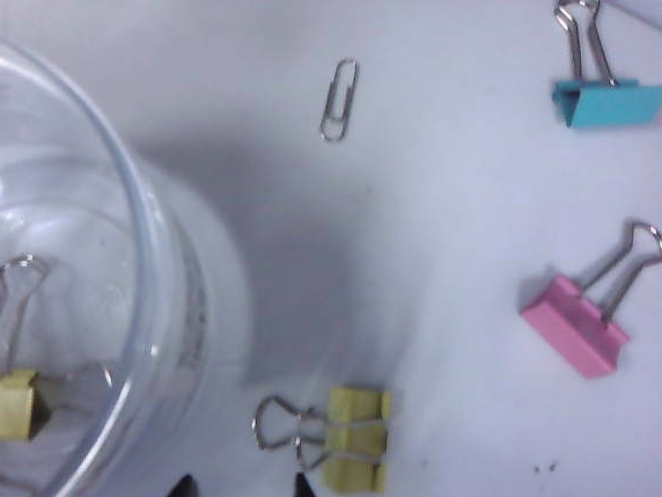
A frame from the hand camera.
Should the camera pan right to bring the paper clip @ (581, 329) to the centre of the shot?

yes

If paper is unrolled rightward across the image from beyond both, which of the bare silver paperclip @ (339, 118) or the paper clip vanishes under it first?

the bare silver paperclip

